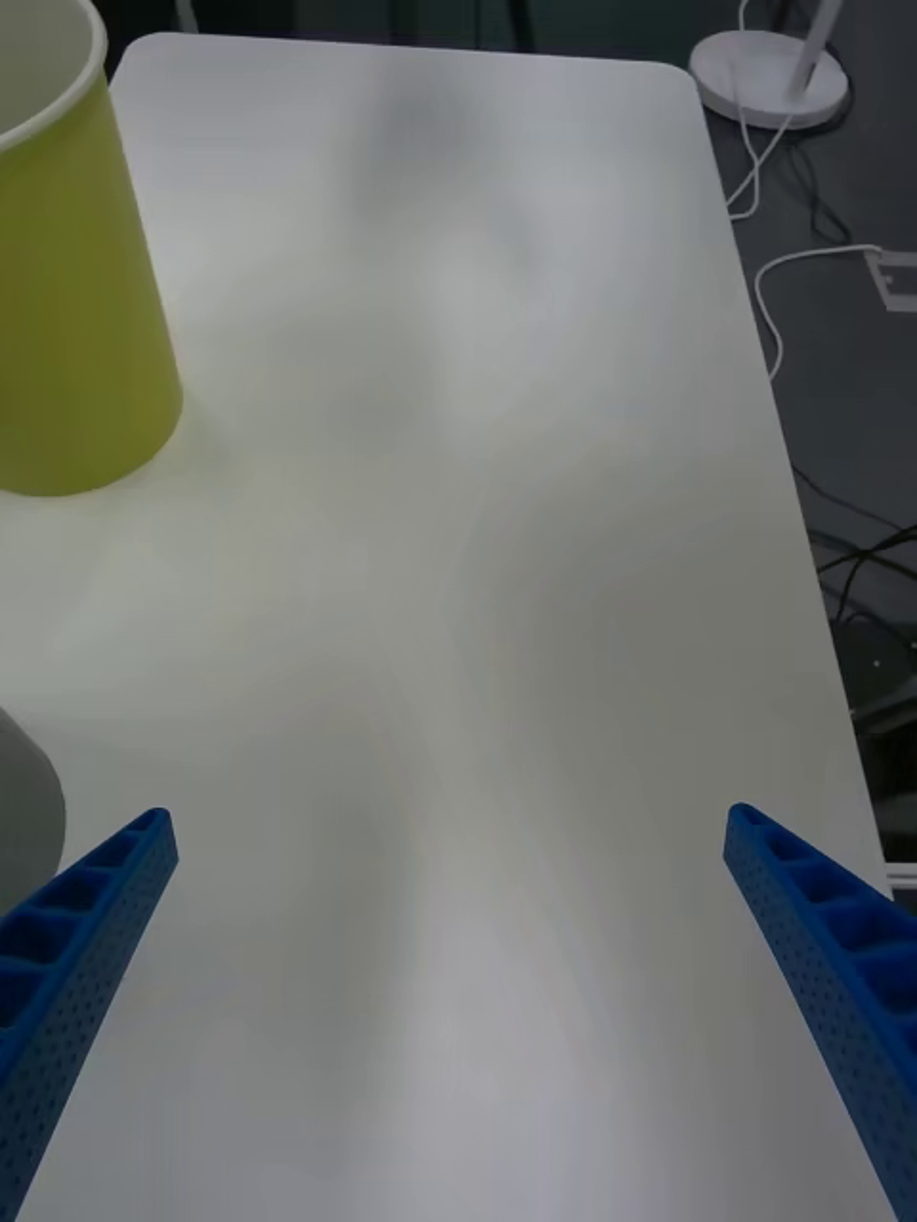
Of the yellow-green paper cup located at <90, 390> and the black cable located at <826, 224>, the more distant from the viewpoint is the black cable.
